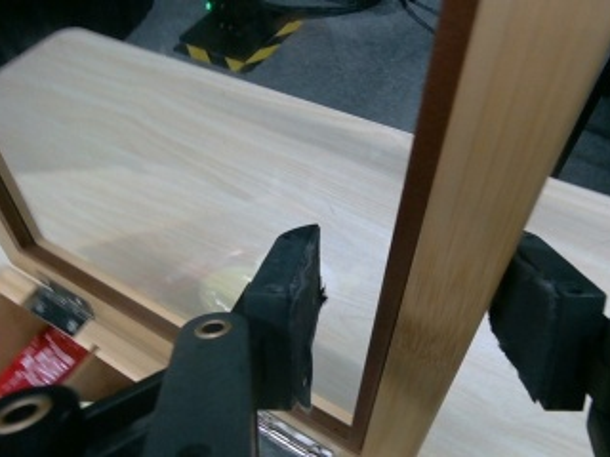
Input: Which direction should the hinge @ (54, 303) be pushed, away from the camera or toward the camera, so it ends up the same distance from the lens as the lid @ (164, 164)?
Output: away from the camera
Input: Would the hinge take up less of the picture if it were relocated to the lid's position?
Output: yes
